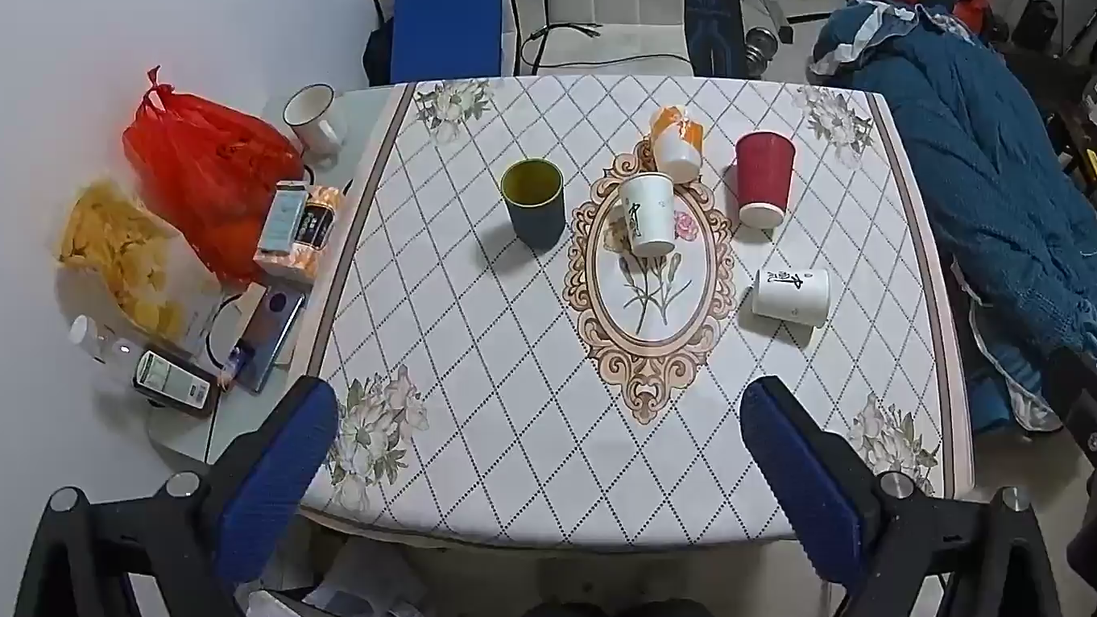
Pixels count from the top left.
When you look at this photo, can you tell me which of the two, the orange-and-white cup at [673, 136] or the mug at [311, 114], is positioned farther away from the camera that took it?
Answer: mug
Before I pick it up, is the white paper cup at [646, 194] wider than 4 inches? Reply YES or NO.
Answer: NO
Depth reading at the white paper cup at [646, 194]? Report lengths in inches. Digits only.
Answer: 23.5
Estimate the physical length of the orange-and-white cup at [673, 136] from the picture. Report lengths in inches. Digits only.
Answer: 4.3
